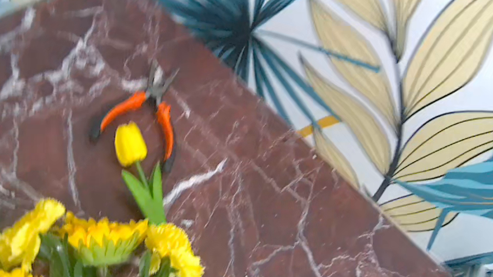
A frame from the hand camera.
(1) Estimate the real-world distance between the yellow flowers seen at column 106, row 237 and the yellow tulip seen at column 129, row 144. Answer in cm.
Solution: 11.7 cm.
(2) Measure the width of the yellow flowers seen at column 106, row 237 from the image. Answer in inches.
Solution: 1.7 in.
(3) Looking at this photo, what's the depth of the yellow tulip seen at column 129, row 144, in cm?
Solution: 46.5 cm.
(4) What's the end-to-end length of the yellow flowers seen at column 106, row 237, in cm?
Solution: 6.9 cm.
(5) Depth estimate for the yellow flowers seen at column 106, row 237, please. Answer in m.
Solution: 0.372 m.
